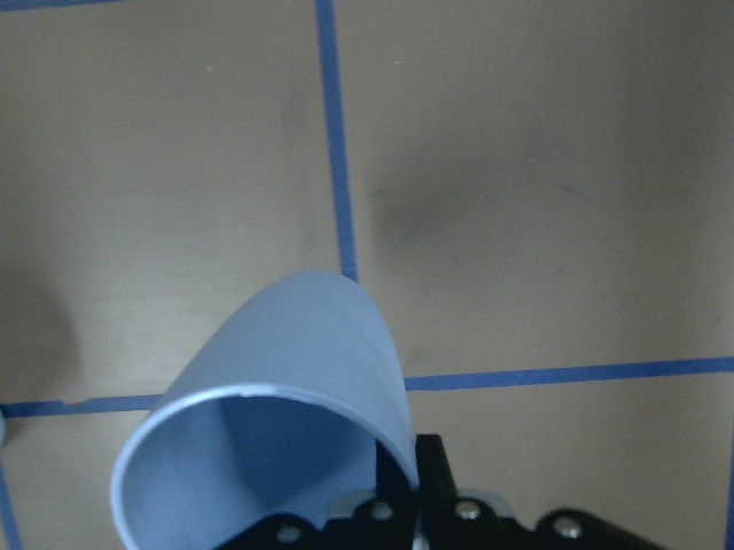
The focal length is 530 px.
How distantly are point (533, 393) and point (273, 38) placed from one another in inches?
10.04

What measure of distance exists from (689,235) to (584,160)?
7.6cm

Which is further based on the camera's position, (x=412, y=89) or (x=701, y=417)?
(x=701, y=417)

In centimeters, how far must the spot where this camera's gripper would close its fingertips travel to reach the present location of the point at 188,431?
6.9

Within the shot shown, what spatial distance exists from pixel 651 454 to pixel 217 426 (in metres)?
0.284

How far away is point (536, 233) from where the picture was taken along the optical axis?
306 millimetres

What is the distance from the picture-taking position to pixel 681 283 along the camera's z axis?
12.27 inches

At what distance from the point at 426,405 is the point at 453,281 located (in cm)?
8.0

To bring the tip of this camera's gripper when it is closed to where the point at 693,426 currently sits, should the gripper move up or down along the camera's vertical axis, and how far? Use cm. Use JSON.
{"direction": "down", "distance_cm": 3.7}

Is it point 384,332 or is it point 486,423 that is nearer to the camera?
point 384,332

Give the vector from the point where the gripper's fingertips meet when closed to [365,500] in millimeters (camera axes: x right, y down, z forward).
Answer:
(-13, -8, -42)

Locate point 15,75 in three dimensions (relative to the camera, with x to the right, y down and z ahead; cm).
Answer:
(-19.5, -11.0, 29.1)

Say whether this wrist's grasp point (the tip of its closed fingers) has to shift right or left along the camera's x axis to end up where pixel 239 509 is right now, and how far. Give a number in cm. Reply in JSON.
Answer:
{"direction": "left", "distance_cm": 5.2}

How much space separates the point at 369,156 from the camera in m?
0.299

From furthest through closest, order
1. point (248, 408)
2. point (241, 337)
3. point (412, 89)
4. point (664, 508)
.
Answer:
point (664, 508) > point (412, 89) > point (248, 408) > point (241, 337)

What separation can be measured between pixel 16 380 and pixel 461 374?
0.276 m

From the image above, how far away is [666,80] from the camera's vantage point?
288 millimetres

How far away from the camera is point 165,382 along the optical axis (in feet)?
1.081

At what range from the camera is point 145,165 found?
0.301 m

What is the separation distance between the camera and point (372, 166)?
0.300 meters

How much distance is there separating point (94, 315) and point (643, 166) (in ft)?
1.085

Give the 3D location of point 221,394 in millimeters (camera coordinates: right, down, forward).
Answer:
(-34, 27, 122)

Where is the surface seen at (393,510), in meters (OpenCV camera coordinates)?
(0.005, 0.050, 0.114)

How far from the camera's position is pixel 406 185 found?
0.990 feet

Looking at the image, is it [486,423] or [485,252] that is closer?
[485,252]

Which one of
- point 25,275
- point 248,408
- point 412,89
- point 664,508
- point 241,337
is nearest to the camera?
point 241,337

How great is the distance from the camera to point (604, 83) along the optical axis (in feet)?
0.946
